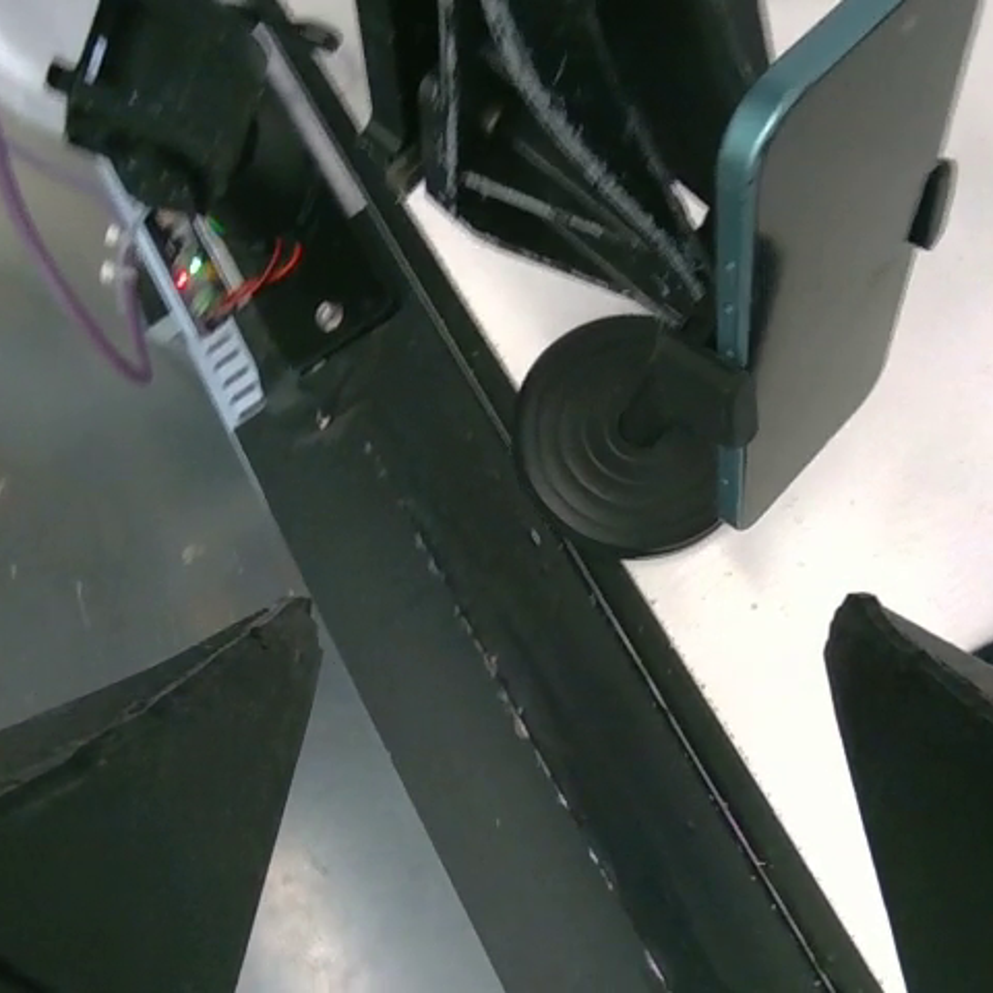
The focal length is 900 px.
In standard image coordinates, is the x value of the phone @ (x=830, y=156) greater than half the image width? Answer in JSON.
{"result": "yes"}
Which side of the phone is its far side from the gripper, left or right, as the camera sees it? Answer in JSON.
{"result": "right"}
